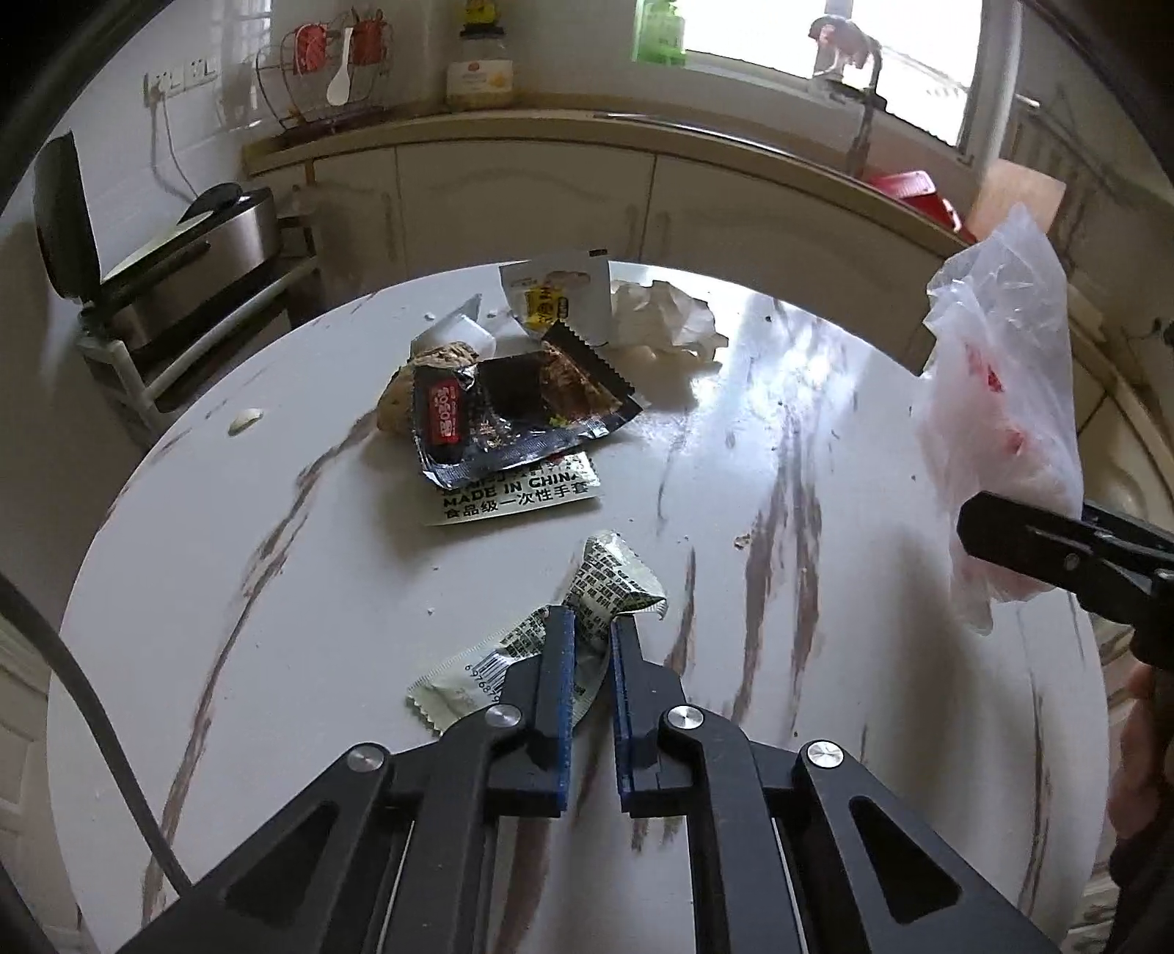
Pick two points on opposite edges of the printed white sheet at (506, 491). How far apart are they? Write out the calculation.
True span ≈ 6.1 cm
Edges: (439, 507), (595, 472)
Apparent span = √((595 - 439)² + (507 - 472)²) = 160 px
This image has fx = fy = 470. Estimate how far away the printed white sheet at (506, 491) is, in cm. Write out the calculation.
Depth = focal length × true span / apparent span = 470 × 6.1 / 160 = 17.9 cm
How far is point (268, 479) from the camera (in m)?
0.175
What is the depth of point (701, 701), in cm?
13.3
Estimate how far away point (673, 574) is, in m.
0.161
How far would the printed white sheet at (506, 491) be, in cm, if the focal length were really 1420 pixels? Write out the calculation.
Depth = focal length × true span / apparent span = 1420 × 6.1 / 160 = 54.1 cm
